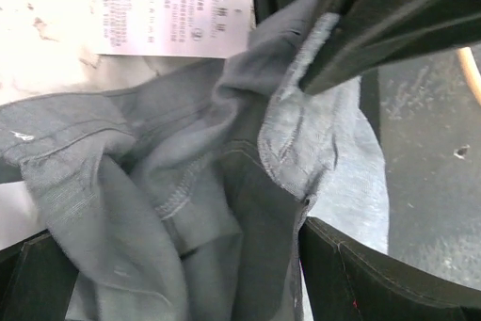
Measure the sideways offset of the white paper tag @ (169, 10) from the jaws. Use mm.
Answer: Looks like 16 millimeters left.
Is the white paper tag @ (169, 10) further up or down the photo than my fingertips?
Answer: The white paper tag @ (169, 10) is further up in the photo.
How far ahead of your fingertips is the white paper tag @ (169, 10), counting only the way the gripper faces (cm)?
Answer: Roughly 16 centimeters ahead of the tips.
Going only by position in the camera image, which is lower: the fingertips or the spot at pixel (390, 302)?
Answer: In the camera image, the spot at pixel (390, 302) appears lower than the fingertips.
